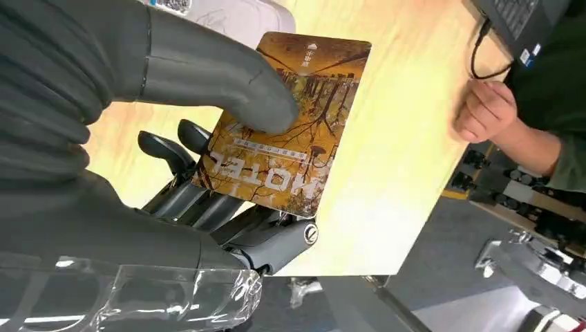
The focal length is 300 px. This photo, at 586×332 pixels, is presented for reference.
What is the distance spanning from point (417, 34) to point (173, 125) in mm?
299

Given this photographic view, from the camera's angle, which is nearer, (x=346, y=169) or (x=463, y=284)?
(x=346, y=169)

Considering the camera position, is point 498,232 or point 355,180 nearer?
point 355,180

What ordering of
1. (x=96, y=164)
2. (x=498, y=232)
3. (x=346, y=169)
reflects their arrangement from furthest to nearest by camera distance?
(x=498, y=232) → (x=346, y=169) → (x=96, y=164)

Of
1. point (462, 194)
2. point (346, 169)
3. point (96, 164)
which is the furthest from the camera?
point (462, 194)

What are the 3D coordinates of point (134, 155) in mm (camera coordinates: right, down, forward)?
(-133, -11, 248)

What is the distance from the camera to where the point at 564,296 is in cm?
251.8

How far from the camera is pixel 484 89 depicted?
0.437 metres

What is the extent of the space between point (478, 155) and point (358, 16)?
2060 millimetres

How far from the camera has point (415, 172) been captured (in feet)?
1.542

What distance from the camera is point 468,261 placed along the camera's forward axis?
112.20 inches

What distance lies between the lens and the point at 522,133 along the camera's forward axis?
51.1cm

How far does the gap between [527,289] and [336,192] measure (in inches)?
131.22

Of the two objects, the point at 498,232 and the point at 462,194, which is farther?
the point at 498,232

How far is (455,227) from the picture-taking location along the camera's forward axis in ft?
7.910

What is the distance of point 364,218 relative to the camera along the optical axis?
1.467 feet

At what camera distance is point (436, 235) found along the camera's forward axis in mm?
2275

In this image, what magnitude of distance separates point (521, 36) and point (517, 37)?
13mm

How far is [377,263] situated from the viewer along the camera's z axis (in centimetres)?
52.2

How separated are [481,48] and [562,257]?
1855 mm

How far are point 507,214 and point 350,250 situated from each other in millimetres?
2121

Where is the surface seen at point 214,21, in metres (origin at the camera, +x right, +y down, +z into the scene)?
(-0.057, -0.106, 0.215)

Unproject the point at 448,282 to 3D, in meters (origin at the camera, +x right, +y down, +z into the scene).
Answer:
(1.456, 1.074, 2.794)
